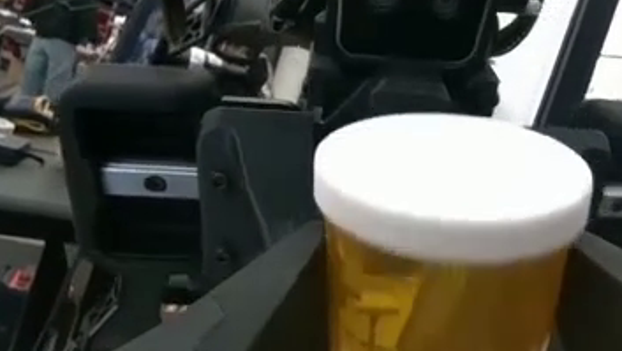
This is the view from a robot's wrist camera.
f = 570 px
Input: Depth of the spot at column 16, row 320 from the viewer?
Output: Approx. 154.8 centimeters.
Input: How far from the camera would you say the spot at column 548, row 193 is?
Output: Approx. 8.0 centimeters.
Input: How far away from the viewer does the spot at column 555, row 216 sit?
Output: Approx. 7.7 centimeters.
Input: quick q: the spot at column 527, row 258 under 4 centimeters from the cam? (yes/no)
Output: No.
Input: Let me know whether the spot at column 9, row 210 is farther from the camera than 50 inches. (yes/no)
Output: No.
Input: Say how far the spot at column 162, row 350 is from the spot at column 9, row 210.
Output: Approx. 83.6 centimeters.
